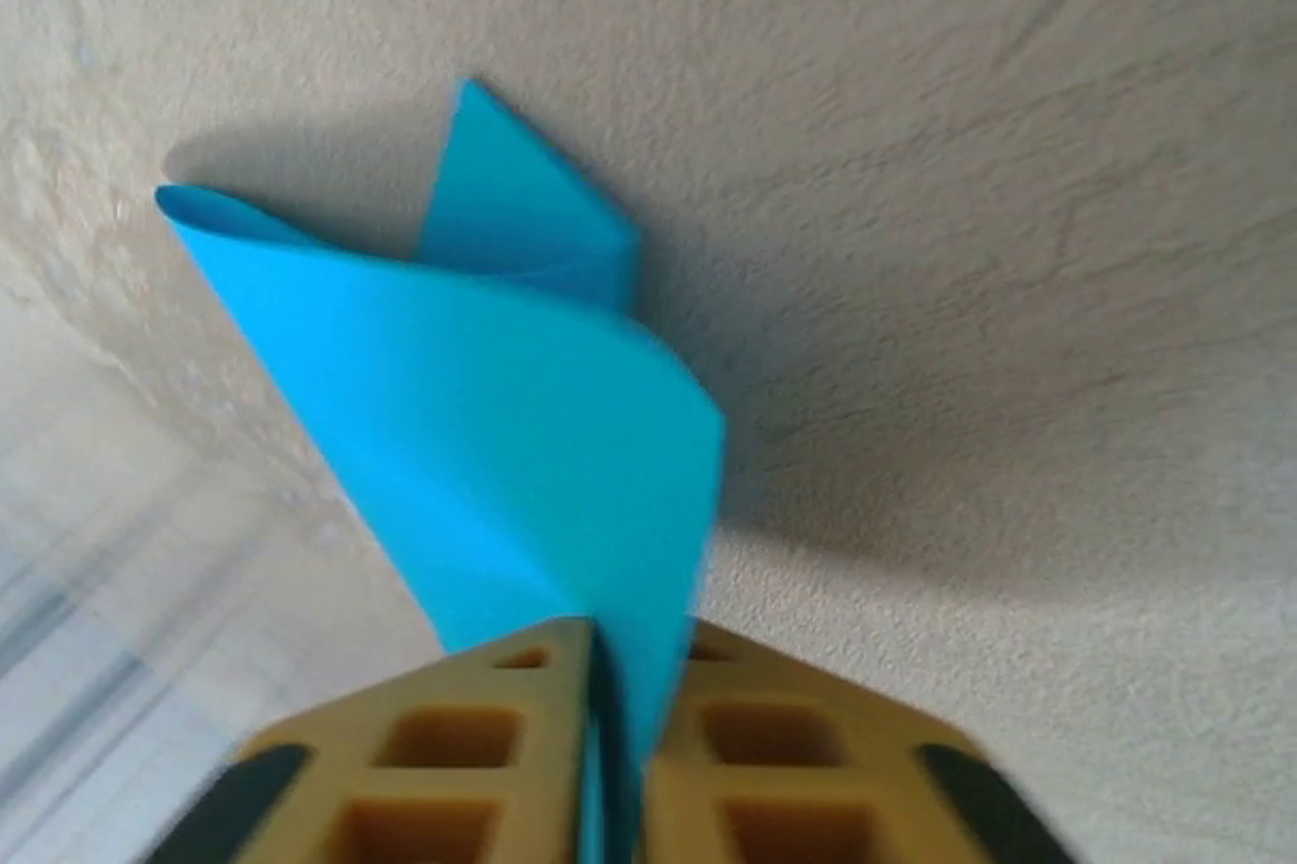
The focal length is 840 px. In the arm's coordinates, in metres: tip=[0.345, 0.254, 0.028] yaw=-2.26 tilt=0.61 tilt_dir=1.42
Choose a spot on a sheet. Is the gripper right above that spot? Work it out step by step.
Sheet: at (510, 440)
Where the gripper would land: (684, 542)
Error right in the image ≈ -0.017 m
Error up in the image ≈ 0.020 m
Image right, in the arm's axes = (cos(yaw), sin(yaw)) = (cos(-2.26), sin(-2.26)) = (-0.636, -0.772)
Image up, in the arm's axes = (-sin(yaw), cos(yaw)) = (0.772, -0.636)
Move = error right × image right + error up × image up = -0.017 × (-0.636, -0.772) + 0.020 × (0.772, -0.636) = (0.026, 0.000) m
Target = tip + move = (0.345, 0.254) + (0.026, 0.000) = (0.371, 0.254) m
Length of the move = √(0.026² + 0.000²) = 0.026 m
Lined up (within 0.02 m)? 0.026 ≥ 0.02, so no
